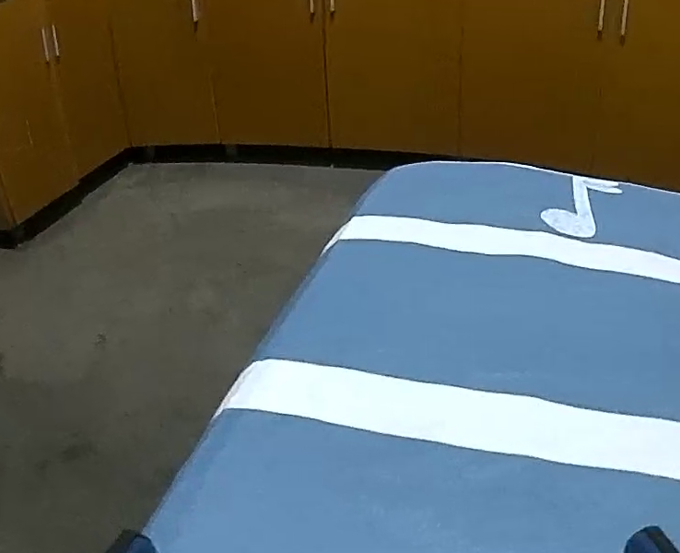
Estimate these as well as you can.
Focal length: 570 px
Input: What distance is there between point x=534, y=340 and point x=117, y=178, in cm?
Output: 189.9 cm
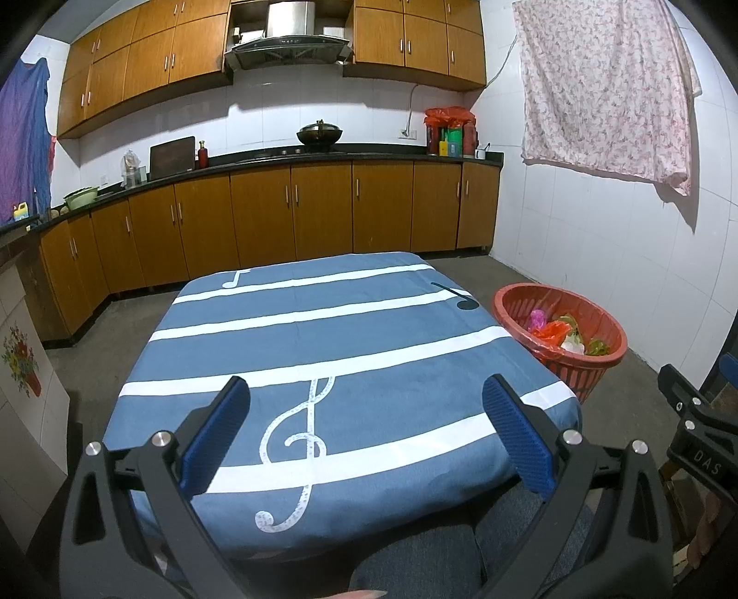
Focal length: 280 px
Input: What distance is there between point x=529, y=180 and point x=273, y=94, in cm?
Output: 199.1 cm
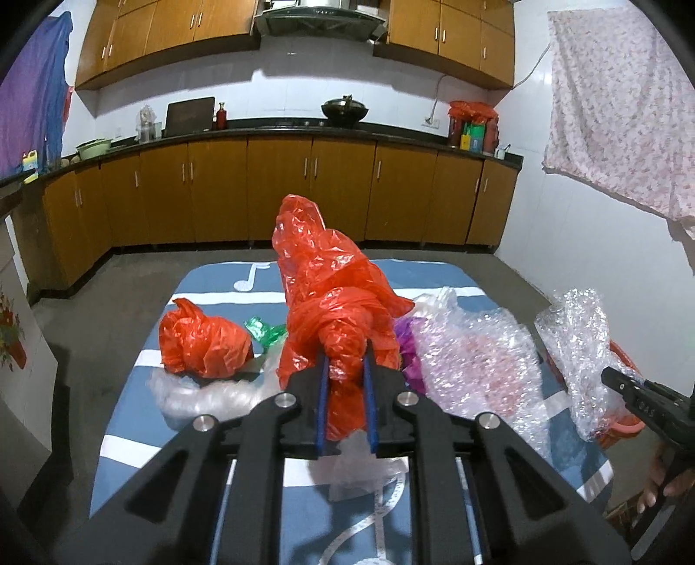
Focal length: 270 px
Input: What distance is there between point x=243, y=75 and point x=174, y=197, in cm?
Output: 107.4 cm
